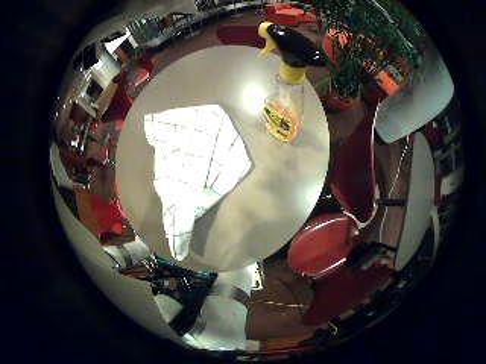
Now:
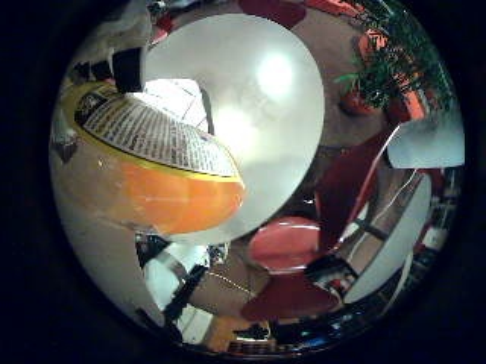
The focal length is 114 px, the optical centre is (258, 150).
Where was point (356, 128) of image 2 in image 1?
[343, 122]
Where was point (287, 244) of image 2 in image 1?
[322, 244]
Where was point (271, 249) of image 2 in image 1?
[308, 255]
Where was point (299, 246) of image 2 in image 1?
[334, 241]
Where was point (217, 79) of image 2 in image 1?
[234, 105]
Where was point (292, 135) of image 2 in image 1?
[310, 135]
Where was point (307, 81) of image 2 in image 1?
[305, 93]
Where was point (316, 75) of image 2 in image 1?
[309, 86]
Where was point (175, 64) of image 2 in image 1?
[182, 97]
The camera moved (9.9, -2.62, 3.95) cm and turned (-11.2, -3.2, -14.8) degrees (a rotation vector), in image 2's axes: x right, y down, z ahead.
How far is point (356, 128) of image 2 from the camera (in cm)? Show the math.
In image 1: (343, 122)
Lens distortion: too large to triangulate
Depth ≈ 100.7 cm
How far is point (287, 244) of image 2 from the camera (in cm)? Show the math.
In image 1: (322, 244)
Lens distortion: too large to triangulate
Depth ≈ 58.0 cm
